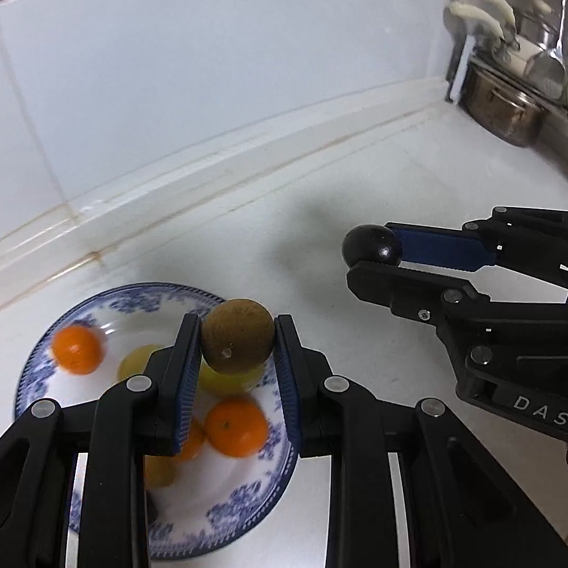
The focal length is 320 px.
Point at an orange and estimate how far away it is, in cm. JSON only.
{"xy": [236, 424], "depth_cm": 17.3}
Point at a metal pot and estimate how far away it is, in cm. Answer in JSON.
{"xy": [490, 99], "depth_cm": 43.1}
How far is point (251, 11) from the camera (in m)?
0.234
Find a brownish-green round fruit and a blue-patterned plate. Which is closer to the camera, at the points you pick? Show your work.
Brownish-green round fruit: pixel (239, 331), depth ≈ 10.7 cm
Blue-patterned plate: pixel (218, 497), depth ≈ 16.3 cm
Compare the depths: 10.7 < 16.3
Answer: brownish-green round fruit
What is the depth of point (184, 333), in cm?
10.7
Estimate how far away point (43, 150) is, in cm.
21.5
